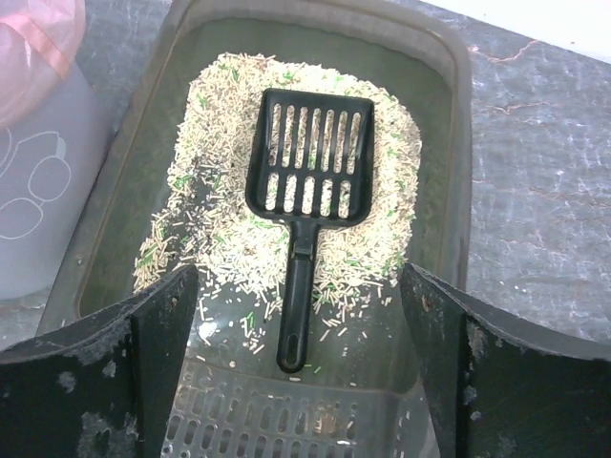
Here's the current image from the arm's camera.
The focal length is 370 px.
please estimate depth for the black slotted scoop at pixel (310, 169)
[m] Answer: Approx. 0.334 m
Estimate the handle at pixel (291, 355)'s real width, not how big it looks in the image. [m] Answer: Approx. 0.020 m
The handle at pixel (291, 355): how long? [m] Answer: Approx. 0.114 m
